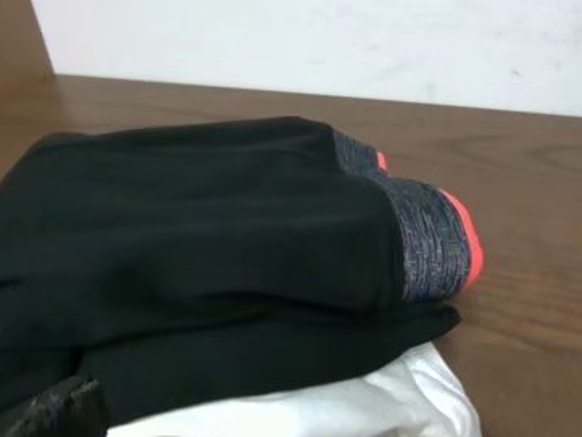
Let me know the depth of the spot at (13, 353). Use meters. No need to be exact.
Looking through the camera, the spot at (13, 353) is about 0.18 m away.
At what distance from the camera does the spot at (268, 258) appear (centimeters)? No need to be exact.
The spot at (268, 258) appears at a camera distance of 21 cm.
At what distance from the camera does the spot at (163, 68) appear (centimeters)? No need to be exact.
The depth of the spot at (163, 68) is 67 cm.
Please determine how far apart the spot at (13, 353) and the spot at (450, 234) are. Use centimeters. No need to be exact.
Between the spot at (13, 353) and the spot at (450, 234), the distance is 18 cm.
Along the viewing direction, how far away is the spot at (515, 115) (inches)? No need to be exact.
The spot at (515, 115) sits 21 in from the camera.
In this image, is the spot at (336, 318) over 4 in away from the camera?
Yes.
